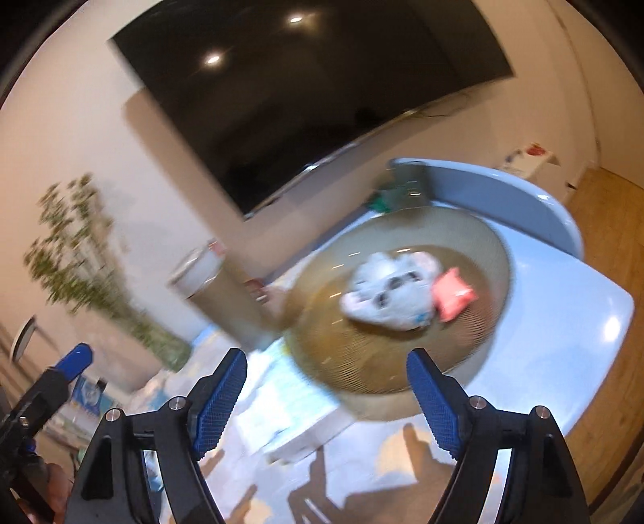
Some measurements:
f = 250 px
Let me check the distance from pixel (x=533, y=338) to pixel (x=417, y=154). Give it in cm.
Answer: Approximately 56.8 centimeters.
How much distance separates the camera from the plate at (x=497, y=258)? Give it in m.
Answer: Looks like 0.219 meters.
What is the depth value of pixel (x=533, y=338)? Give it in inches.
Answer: Estimated at 7.1 inches.
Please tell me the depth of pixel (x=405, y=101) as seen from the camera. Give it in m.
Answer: Around 0.391 meters.
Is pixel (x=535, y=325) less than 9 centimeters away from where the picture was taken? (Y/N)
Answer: N
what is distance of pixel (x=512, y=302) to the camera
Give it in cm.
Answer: 22.1 centimeters from the camera.
